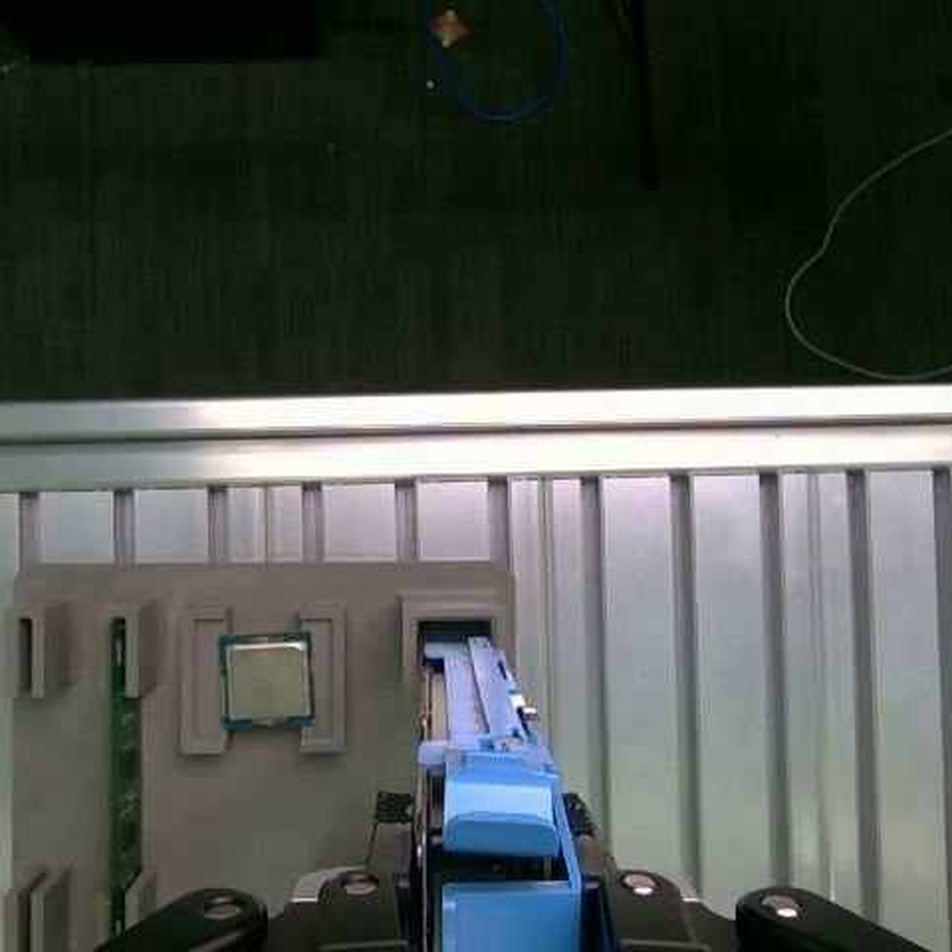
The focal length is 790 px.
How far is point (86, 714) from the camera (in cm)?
31.9
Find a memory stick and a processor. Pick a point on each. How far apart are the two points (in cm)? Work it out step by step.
Memory stick: pixel (121, 774), depth ≈ 30.4 cm
Processor: pixel (264, 683), depth ≈ 31.1 cm
Offset across the image ≈ 6.5 cm
Depth offset = 31.1 − 30.4 = 0.7 cm
Distance = √(offset across the image² + depth offset²) = √(6.5² + 0.7²) = 6.5 cm
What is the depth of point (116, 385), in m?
1.101
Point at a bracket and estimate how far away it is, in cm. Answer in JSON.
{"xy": [490, 835], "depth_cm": 11.4}
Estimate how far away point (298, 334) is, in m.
1.117
